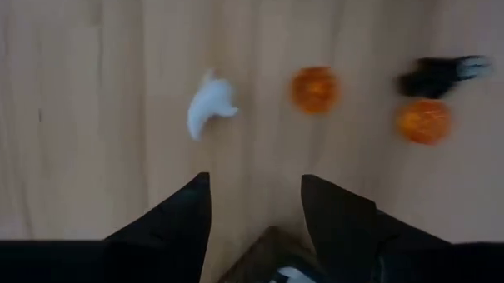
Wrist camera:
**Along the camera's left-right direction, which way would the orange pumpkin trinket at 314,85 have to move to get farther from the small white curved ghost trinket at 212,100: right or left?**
right

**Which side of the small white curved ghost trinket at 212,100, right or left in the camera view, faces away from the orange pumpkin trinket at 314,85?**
left

